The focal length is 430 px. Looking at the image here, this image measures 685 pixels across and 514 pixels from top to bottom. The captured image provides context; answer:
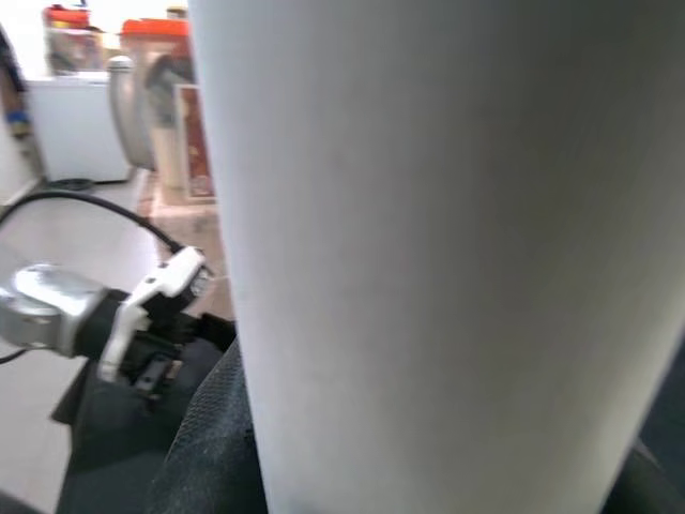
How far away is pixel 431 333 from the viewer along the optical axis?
4.8cm

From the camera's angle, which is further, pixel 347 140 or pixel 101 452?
pixel 101 452

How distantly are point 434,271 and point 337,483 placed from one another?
3.7 cm

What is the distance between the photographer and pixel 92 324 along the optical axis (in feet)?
0.985

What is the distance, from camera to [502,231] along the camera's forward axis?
0.042 metres

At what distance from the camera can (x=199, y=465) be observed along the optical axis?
0.063 m

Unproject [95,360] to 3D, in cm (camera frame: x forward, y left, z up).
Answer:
(30.8, 17.8, -7.8)

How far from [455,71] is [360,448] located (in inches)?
1.87

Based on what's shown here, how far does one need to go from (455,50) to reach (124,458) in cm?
31.4

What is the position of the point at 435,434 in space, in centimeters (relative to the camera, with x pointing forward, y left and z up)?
(5.5, -1.2, -2.3)

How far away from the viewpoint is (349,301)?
0.049 m

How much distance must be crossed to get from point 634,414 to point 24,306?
35.1 cm

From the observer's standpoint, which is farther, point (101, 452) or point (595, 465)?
point (101, 452)

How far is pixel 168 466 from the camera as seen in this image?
2.45 inches

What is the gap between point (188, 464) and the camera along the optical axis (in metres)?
0.062

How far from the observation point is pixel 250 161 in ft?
0.157

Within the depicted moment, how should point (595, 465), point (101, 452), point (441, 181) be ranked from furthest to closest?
1. point (101, 452)
2. point (595, 465)
3. point (441, 181)

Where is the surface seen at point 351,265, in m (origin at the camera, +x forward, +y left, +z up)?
(0.047, -0.001, -0.001)

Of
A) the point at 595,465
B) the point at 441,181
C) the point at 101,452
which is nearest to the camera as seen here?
the point at 441,181

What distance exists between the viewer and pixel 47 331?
0.299 metres

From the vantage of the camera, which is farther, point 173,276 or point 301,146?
point 173,276

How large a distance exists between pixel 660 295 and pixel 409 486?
0.040m
